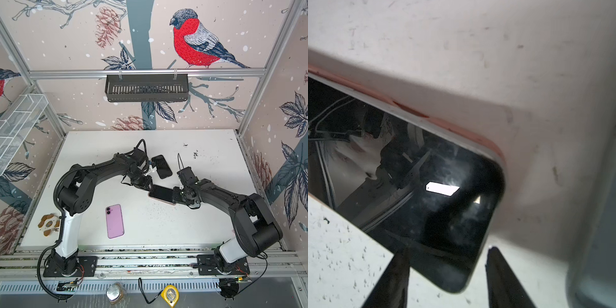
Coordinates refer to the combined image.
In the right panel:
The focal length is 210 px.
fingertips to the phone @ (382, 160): 51 mm
